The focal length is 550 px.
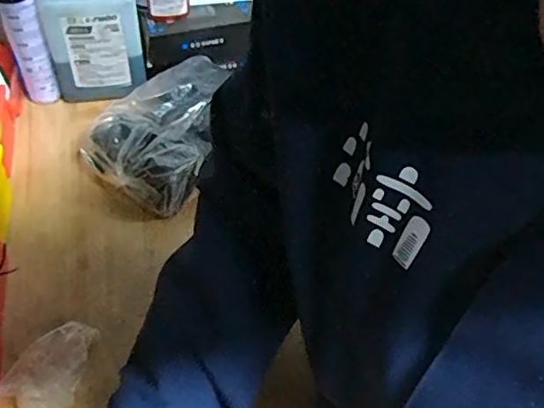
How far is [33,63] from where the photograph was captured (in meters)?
0.73

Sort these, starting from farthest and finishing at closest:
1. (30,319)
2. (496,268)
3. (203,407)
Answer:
1. (30,319)
2. (203,407)
3. (496,268)

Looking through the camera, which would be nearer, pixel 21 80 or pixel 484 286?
pixel 484 286

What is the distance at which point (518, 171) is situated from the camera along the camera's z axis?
0.706ft

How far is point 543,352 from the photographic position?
0.20m

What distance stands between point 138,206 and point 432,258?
1.658 feet

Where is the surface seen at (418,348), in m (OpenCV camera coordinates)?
(0.064, 0.063, 0.237)

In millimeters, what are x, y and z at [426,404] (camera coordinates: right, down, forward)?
(68, 89, 237)

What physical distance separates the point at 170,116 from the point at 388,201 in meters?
0.51

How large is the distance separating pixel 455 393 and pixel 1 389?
0.42m

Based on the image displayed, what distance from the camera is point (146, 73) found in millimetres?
777

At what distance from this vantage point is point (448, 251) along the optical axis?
0.23 meters

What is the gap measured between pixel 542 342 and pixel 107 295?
1.572 feet

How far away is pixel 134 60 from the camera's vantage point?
756 millimetres

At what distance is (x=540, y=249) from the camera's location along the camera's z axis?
0.682 ft

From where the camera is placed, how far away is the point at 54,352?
504 millimetres

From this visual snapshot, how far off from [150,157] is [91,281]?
159mm

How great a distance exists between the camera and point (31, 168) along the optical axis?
702mm

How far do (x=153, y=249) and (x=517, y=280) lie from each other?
483 millimetres

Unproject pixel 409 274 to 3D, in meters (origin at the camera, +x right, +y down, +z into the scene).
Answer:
(0.060, 0.031, 0.239)

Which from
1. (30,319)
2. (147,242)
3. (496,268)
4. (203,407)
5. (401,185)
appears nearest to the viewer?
(496,268)

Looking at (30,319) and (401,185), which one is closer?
(401,185)
